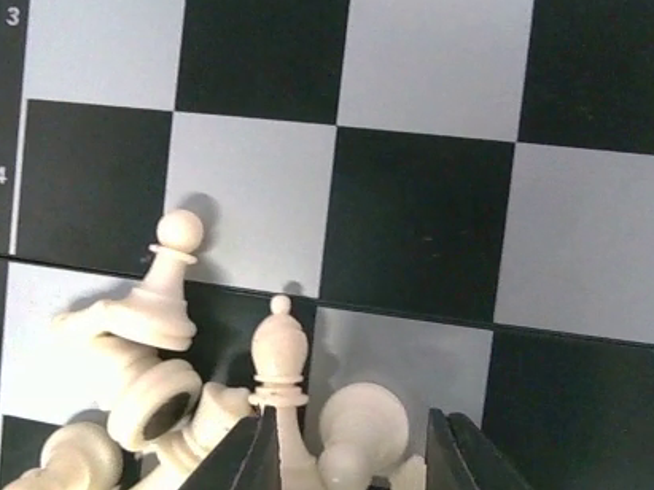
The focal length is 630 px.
Q: is the spot at [549, 73] further away than 50 mm from cam
Write 1 for yes and 0 for no.
A: 1
Q: is the spot at [24, 320] further away than 70 mm from cam
Write 1 for yes and 0 for no.
A: 1
Q: is the spot at [48, 353] further away than 300 mm from cam
Write 1 for yes and 0 for no.
A: 0
Q: is the spot at [110, 452] further away than 300 mm from cam
Write 1 for yes and 0 for no.
A: 0
Q: is the spot at [645, 229] further away than 70 mm from cam
Write 1 for yes and 0 for no.
A: 1
